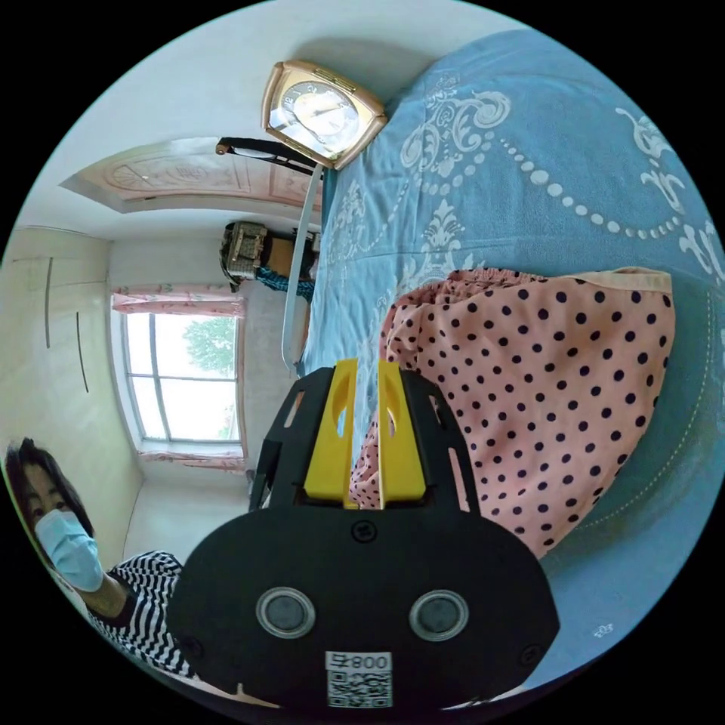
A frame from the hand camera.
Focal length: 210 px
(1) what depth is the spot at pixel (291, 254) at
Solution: Approximately 1.83 m.
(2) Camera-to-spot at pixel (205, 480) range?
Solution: About 2.69 m from the camera.
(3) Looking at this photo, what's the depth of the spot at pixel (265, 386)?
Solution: Estimated at 2.83 m.
